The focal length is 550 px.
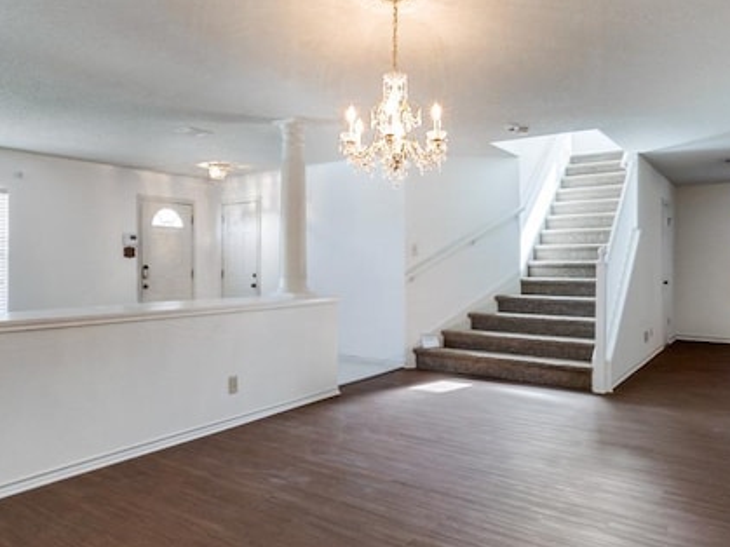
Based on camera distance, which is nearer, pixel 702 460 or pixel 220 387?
pixel 702 460

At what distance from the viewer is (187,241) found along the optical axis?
827 centimetres

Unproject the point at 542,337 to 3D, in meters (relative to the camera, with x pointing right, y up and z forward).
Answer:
(2.05, -0.73, 6.34)

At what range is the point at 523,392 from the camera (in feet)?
17.2

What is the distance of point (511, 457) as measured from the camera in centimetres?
356

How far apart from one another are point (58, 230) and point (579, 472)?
20.5 ft

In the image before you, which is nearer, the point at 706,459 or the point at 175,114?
the point at 706,459

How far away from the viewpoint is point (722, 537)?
2.53m

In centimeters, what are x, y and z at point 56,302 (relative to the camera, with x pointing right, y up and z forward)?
(-377, -35, 666)

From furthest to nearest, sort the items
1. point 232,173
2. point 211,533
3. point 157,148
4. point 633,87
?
point 232,173 > point 157,148 > point 633,87 > point 211,533

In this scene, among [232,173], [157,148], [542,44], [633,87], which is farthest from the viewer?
[232,173]

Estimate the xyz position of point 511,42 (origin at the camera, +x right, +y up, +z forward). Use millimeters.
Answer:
(836, 1321, 3146)

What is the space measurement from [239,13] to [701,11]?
2.30 metres

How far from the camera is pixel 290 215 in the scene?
5.08 meters

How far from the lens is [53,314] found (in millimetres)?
3359

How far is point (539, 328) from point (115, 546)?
5.17m

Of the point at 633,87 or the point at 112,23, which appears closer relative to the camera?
the point at 112,23

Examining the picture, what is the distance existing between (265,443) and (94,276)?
172 inches

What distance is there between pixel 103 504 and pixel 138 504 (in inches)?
7.1

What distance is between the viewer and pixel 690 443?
385 cm

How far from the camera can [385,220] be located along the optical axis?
21.6ft

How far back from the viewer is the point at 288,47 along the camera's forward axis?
126 inches

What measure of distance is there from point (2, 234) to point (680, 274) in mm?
9522
